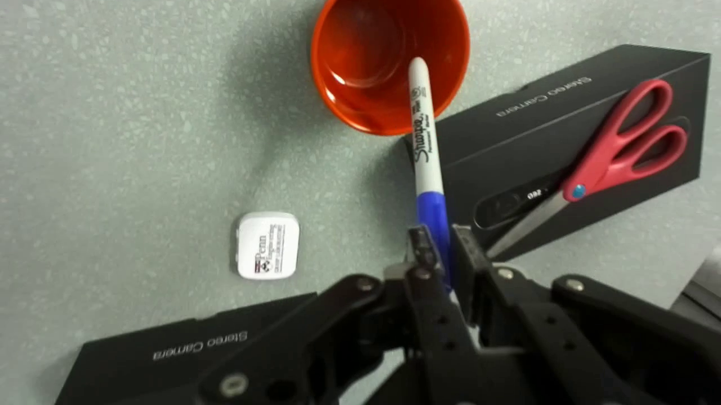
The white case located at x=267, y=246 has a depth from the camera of 34 centimetres.
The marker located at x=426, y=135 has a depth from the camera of 20 centimetres.
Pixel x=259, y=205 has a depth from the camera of 34 centimetres.
